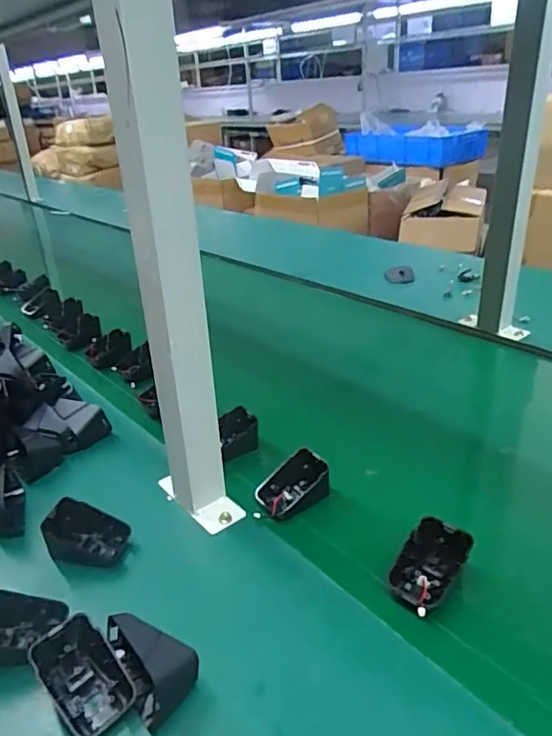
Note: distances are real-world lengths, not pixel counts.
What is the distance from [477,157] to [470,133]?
0.112m

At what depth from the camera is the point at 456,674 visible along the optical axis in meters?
0.390

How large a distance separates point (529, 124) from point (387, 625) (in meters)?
0.649

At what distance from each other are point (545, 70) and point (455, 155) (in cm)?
206.3

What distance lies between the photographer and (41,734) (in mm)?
359

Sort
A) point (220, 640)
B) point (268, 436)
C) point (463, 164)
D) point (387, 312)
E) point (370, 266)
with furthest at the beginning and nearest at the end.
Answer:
point (463, 164)
point (370, 266)
point (387, 312)
point (268, 436)
point (220, 640)

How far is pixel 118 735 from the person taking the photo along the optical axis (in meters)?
0.358

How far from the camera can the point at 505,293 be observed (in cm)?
84.6

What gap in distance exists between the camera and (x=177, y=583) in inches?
18.36

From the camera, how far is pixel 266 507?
1.824 feet

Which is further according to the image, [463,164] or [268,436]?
[463,164]

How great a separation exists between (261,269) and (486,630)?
0.930 meters

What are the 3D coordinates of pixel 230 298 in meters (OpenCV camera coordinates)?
(-0.094, -0.143, 1.133)

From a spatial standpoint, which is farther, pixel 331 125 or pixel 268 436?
pixel 331 125

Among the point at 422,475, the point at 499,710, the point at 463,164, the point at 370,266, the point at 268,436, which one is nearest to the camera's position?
the point at 499,710

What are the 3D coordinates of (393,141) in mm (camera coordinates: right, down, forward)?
(550, -1064, 2586)

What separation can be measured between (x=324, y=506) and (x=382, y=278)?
68.9 centimetres

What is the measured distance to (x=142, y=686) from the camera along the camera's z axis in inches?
15.18

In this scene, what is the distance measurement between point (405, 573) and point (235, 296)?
30.52 inches

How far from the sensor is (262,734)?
0.358 m

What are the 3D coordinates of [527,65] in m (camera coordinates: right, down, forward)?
(0.311, -0.374, 0.684)

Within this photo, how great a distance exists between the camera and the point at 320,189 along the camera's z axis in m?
2.117

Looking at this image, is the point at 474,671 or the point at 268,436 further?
the point at 268,436
